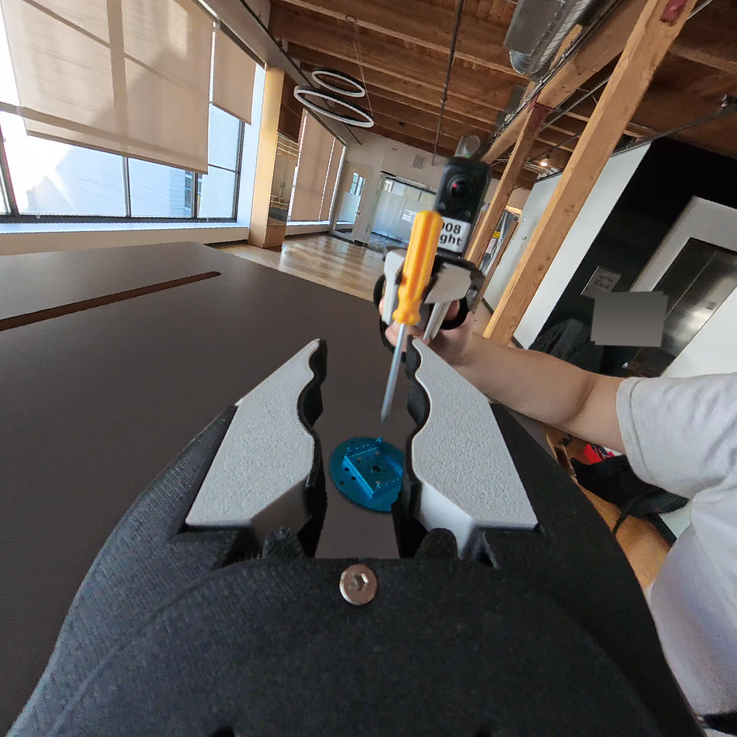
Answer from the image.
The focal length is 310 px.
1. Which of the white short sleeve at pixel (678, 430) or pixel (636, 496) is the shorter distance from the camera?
The white short sleeve at pixel (678, 430).
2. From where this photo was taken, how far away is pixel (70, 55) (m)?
Approximately 2.762 metres.
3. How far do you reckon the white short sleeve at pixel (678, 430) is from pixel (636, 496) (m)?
Approximately 2.621 metres.
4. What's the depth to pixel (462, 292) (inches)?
Approximately 9.4 inches.
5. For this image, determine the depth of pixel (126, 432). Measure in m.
Approximately 0.233 metres.
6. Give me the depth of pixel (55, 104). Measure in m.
Approximately 2.778 metres.
